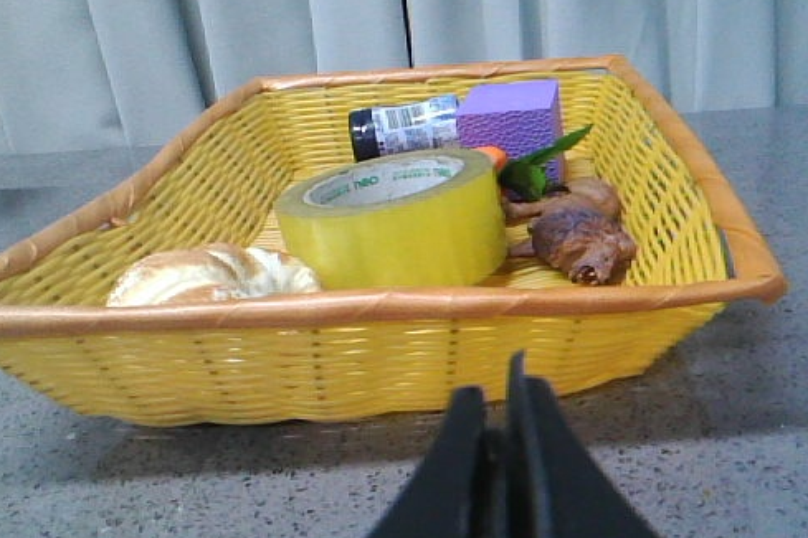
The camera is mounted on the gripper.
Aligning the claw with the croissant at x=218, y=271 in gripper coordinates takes 110 millimeters left and 59 millimeters down.
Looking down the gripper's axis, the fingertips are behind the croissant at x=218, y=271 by 195 millimeters.
